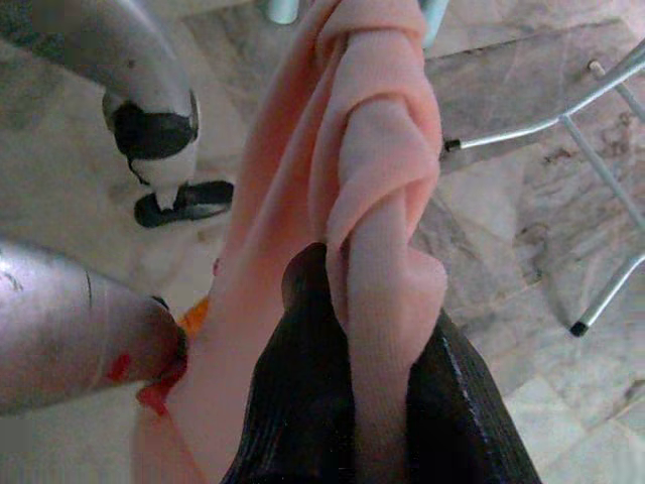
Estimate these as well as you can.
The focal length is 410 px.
Of the surface at (82, 380) and the surface at (517, 340), the one in front from the camera's view is the surface at (82, 380).
Along the camera's viewing axis, the surface at (372, 153) is 6 cm out.
Relative to the camera, the surface at (584, 322) sits at a depth of 85 cm.
In this image, the depth of the surface at (524, 259) is roughly 90 cm.
The surface at (469, 24) lies at roughly 110 cm from the camera.
The vector from the surface at (82, 380) to the surface at (469, 24) has a length of 121 cm.
The surface at (17, 376) has a depth from the camera of 22 cm.
